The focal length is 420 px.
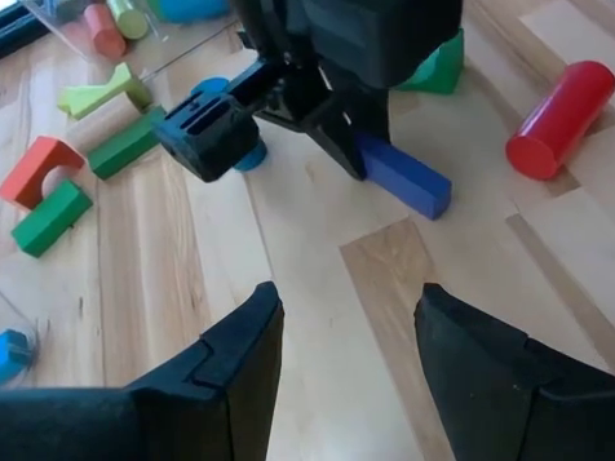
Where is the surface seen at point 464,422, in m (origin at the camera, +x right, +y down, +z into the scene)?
(0.030, 0.036, 0.078)

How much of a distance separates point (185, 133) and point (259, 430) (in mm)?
138

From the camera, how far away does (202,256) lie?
0.28 metres

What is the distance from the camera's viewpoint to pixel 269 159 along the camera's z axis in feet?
0.98

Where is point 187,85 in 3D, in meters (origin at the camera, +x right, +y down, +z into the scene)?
(-0.106, -0.128, 0.371)

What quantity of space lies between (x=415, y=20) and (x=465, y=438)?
5.04 inches

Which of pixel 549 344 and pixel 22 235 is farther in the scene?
pixel 22 235

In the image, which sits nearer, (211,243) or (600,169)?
(600,169)

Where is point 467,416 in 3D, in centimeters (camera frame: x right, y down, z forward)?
(3.0, 3.5, 7.7)

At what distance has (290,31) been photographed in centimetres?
18.1

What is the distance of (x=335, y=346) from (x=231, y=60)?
10.67 inches

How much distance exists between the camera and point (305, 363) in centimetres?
22.2

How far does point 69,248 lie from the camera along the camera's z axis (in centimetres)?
32.0

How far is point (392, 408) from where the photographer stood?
0.20m

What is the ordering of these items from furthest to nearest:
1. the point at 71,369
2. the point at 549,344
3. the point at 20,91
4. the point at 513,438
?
1. the point at 20,91
2. the point at 71,369
3. the point at 549,344
4. the point at 513,438

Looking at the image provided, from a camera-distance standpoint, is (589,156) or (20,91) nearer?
(589,156)

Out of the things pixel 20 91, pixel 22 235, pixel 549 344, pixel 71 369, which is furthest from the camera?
pixel 20 91

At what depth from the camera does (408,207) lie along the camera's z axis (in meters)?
0.25

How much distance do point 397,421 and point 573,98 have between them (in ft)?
0.61

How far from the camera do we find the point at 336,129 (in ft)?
0.75

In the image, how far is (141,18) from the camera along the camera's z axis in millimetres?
416

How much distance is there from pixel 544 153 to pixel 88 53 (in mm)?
423

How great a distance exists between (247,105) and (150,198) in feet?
0.50
